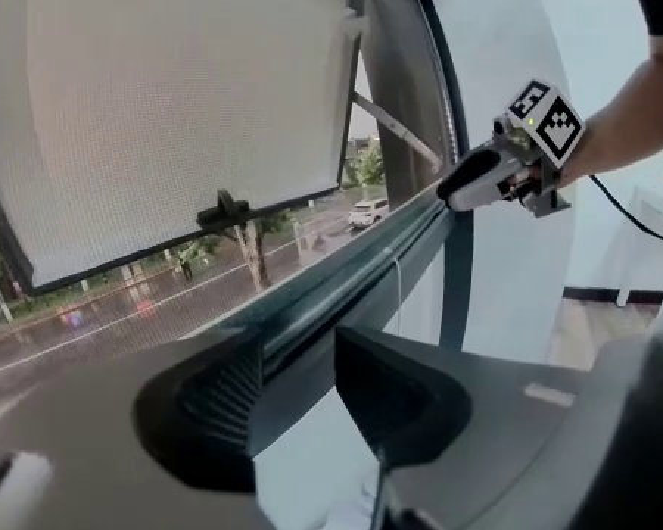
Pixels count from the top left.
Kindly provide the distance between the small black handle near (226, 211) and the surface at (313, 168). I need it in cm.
28.2

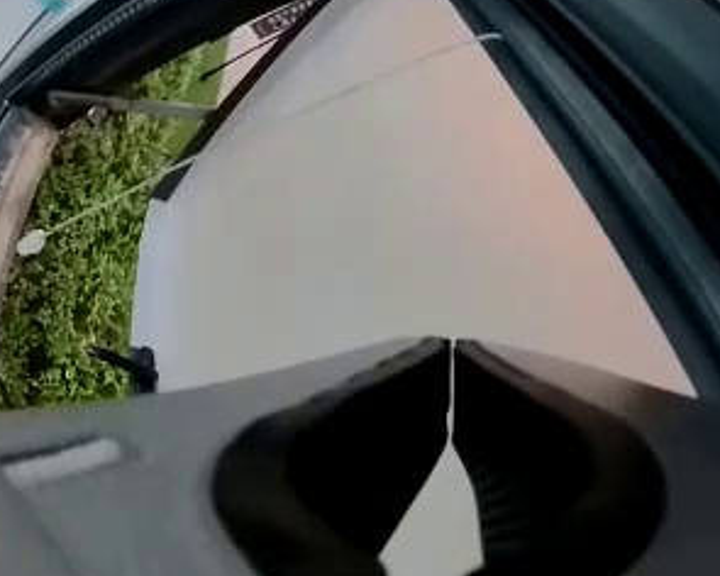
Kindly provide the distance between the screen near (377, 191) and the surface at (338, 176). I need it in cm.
6.8

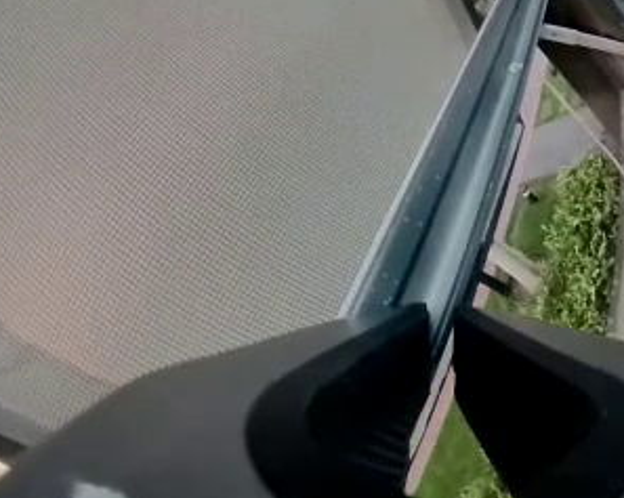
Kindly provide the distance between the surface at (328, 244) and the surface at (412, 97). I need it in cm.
24.9

